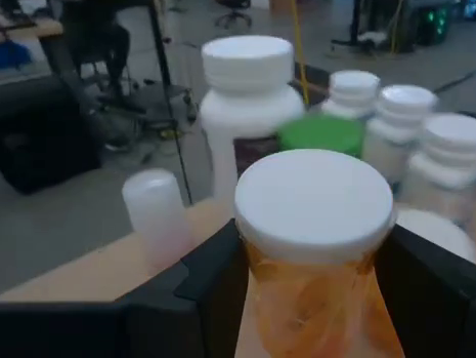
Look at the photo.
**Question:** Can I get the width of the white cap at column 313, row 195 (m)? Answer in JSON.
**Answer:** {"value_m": 0.043}

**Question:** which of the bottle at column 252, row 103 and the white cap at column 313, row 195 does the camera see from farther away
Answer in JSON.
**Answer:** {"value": "bottle"}

